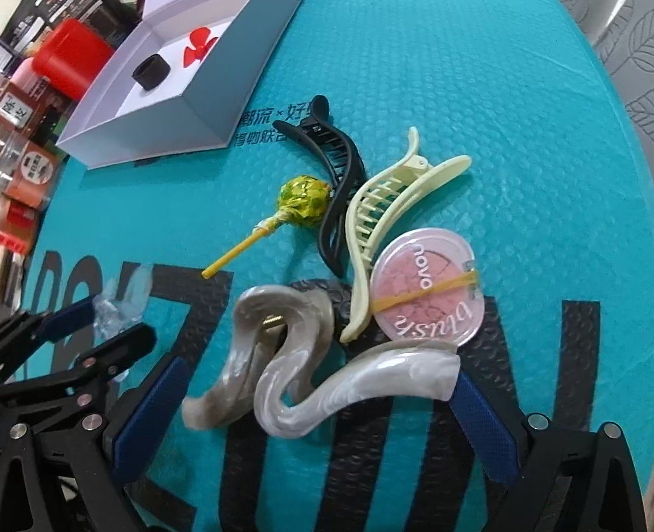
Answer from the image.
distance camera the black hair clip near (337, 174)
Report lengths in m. It's 0.150 meters away.
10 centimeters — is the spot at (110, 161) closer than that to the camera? no
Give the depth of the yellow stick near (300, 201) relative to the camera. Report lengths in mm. 141 millimeters, roughly.
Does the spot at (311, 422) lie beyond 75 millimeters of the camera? yes
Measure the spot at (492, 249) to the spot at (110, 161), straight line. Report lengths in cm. My estimate is 33.2 centimeters.
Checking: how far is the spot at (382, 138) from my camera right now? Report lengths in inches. Around 6.5 inches.
